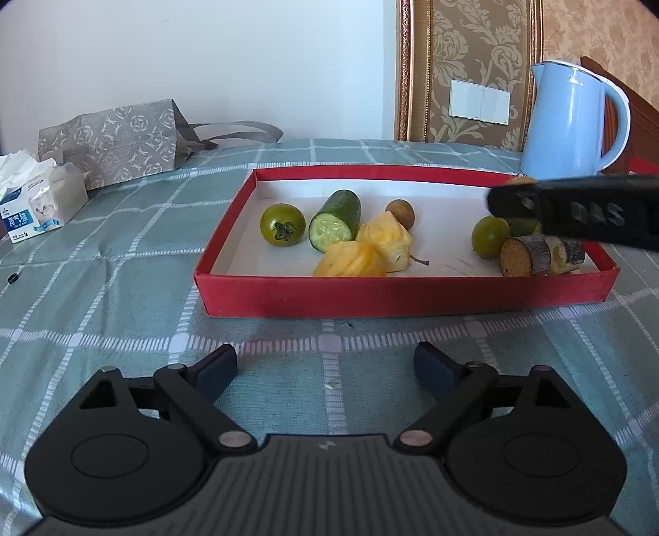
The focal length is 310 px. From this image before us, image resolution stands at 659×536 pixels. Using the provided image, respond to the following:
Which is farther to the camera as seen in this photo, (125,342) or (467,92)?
(467,92)

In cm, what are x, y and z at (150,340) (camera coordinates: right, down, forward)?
(-10.8, 4.0, 16.5)

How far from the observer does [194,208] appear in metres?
0.317

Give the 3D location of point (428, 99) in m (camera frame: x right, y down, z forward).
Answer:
(0.227, -0.390, 0.578)

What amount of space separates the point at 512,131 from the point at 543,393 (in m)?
0.797

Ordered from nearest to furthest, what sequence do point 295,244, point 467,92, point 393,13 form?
point 295,244
point 393,13
point 467,92

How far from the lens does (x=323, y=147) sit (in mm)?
496

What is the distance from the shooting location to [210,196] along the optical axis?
0.342 meters

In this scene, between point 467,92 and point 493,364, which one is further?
point 467,92

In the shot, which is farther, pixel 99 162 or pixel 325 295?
pixel 99 162

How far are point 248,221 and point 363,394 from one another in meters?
0.192

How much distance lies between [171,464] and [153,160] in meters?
0.472

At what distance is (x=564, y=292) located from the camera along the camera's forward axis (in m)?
0.168

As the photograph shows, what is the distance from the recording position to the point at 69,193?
1.033ft

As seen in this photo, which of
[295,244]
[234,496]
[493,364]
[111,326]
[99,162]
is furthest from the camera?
[99,162]

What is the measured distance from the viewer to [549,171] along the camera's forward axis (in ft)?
1.309

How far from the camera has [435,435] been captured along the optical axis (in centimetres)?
6.0

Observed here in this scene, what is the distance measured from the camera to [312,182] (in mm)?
314

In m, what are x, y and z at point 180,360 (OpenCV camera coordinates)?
(-0.081, 0.048, 0.153)

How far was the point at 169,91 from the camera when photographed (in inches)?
22.97

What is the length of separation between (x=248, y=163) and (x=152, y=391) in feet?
1.350

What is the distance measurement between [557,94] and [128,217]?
0.658 metres

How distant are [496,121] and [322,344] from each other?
2.422 feet
